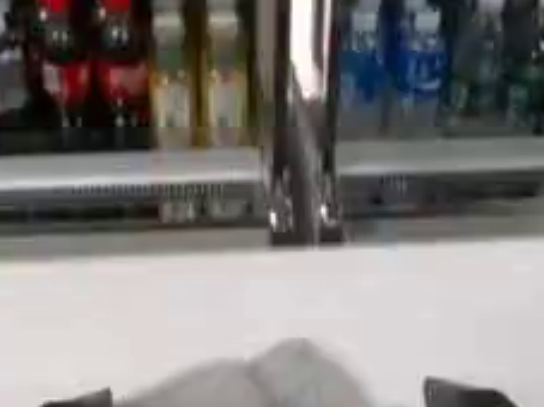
What's the distance to point [331, 53] from the camera position? (Unit: centimetres) A rough figure will do. Leave out the unit.
Answer:
97
does point [140, 123] exceed 50 cm in distance from the camera
Write 1 for yes and 0 for no.
Answer:
1
From where this photo was taken, how far away is point [128, 149]? (Unit: centimetres) A rough figure will do. Leave out the unit.
Answer:
110
